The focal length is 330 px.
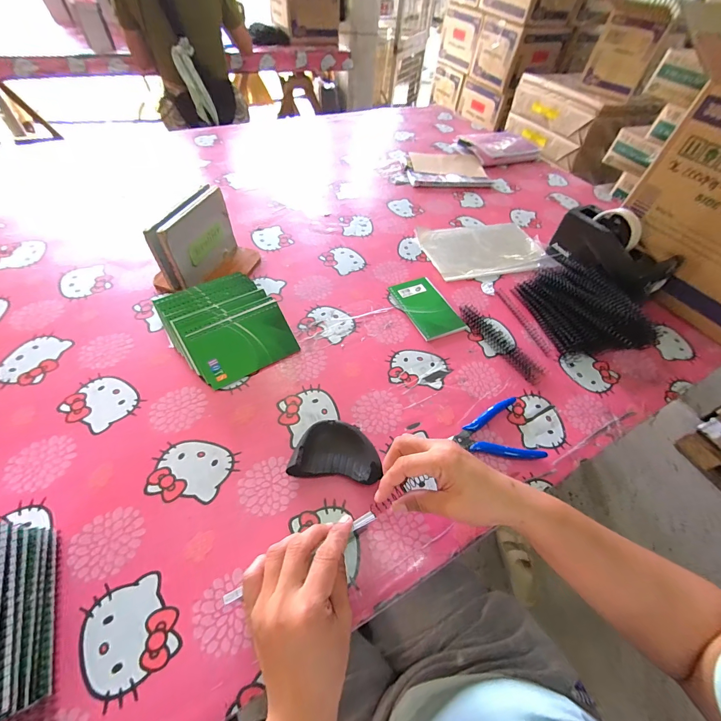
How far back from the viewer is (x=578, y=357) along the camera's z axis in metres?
0.521

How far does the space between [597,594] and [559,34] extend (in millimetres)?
2841

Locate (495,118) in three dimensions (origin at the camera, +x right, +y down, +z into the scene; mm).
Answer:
(870, -1561, 2136)

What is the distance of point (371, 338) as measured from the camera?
1.712 feet

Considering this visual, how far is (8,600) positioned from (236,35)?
1.909 meters

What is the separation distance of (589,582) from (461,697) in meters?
0.165

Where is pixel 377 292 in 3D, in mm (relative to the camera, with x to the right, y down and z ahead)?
(30, -121, 586)

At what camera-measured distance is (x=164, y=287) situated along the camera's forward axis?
54.4cm

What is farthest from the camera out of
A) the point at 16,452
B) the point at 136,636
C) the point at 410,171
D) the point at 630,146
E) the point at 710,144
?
the point at 630,146

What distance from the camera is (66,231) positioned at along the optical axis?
624 mm

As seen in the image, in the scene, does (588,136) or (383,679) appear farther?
(588,136)

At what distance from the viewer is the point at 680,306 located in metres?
0.576

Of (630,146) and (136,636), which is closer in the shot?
(136,636)

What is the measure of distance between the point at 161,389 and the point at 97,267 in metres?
0.310

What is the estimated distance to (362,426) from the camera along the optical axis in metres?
0.431

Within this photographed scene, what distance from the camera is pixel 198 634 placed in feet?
0.978

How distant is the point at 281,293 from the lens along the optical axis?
1.858 ft

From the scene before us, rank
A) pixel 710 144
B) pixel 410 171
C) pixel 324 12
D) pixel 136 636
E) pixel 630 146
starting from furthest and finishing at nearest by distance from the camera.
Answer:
pixel 324 12 → pixel 630 146 → pixel 410 171 → pixel 710 144 → pixel 136 636

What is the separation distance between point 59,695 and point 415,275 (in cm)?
65.3

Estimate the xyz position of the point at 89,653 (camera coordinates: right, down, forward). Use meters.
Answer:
(-0.232, 0.251, 0.284)

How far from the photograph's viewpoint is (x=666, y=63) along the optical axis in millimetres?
1261

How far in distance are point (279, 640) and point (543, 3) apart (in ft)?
9.213

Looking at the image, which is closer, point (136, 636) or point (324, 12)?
point (136, 636)
